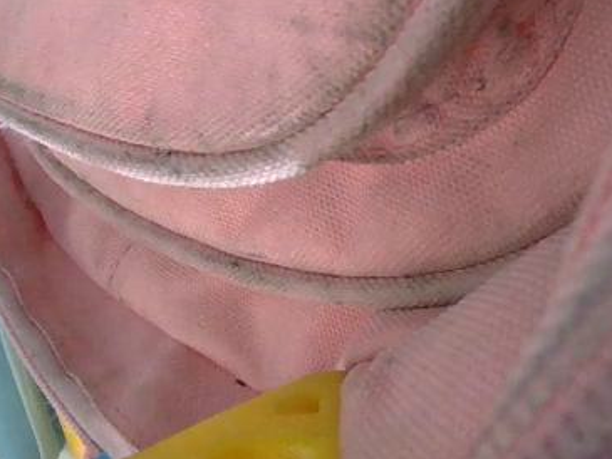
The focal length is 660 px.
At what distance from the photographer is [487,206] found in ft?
0.363

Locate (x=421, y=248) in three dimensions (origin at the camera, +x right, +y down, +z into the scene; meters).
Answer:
(0.021, 0.003, 0.120)

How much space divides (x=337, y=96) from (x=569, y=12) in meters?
0.038

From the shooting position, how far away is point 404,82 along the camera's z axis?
3.83 inches

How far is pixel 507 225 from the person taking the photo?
10.9 cm

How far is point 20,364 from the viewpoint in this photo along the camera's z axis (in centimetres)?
45.3

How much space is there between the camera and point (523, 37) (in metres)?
0.095

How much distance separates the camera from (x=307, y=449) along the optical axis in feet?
0.236

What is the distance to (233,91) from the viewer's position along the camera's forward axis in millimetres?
118

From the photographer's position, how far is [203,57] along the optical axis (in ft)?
0.402

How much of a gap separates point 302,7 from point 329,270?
5.4 cm

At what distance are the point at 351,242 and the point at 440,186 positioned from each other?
23mm

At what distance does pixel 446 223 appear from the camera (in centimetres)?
11.6

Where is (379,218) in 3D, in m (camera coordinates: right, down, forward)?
(0.014, -0.002, 0.124)

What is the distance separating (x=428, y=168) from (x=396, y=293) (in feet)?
0.081

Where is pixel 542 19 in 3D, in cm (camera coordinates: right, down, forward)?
(3.5, -3.1, 9.4)
